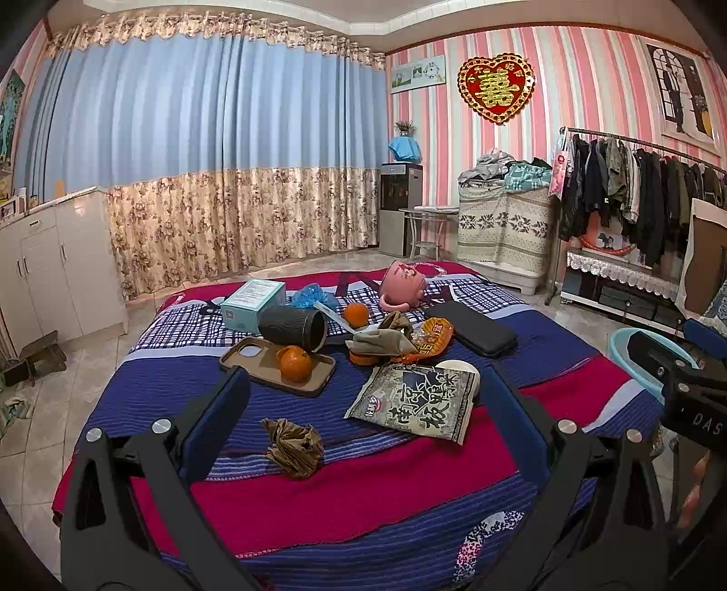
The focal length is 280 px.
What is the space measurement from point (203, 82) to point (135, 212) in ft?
4.039

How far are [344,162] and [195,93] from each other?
1693mm

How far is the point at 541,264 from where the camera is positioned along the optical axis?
6.081 feet

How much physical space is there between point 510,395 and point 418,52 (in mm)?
3675

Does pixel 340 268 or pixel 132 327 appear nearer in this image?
pixel 132 327

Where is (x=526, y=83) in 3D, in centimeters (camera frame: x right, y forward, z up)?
(150.2, 172.8, 189.1)

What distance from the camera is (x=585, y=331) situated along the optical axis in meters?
1.350

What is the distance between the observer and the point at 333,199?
283.2 cm

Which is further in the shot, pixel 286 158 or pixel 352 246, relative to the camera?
pixel 352 246

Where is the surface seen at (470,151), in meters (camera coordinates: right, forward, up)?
(1.064, 2.414, 1.375)

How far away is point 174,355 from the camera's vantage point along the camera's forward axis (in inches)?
13.09

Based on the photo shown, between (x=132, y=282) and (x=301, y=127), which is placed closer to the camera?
(x=132, y=282)

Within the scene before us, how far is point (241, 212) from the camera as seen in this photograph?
2.239 meters

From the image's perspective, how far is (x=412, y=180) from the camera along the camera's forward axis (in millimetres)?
2800

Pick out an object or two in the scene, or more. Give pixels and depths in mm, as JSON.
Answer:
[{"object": "white bowl", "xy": [450, 364], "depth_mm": 316}, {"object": "bed", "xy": [409, 491], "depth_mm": 178}, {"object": "grey-brown rag", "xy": [382, 341], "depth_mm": 324}]

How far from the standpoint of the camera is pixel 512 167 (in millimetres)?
1829

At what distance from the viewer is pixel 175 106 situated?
151.7 cm

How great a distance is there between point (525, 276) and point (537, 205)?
554 mm
